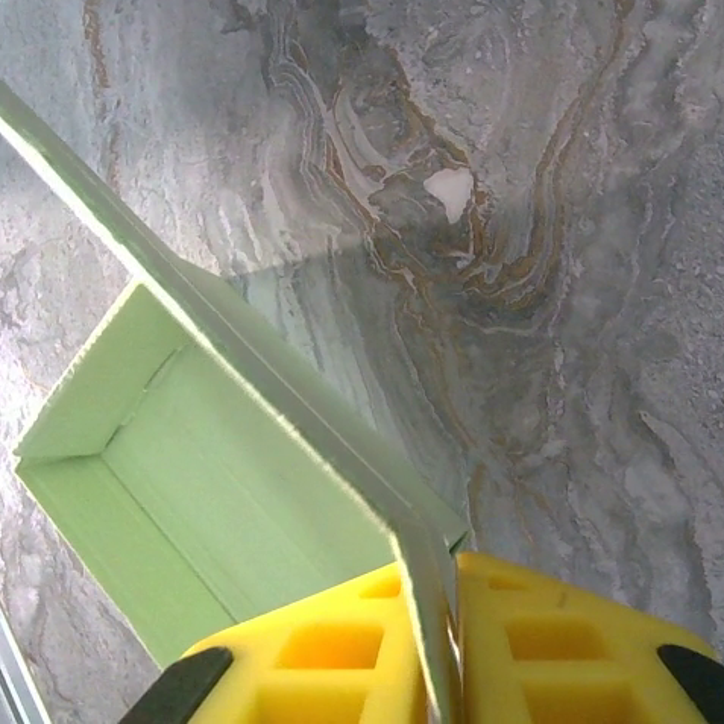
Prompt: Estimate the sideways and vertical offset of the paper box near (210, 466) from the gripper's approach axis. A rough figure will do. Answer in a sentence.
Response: In the tool frame, pointing the fingers straight at the paper box near (210, 466) calls for a shift of 4 inches left and 3 inches down.

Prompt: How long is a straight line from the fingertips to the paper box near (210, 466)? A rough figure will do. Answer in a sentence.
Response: The fingertips are 7 inches from the paper box near (210, 466).

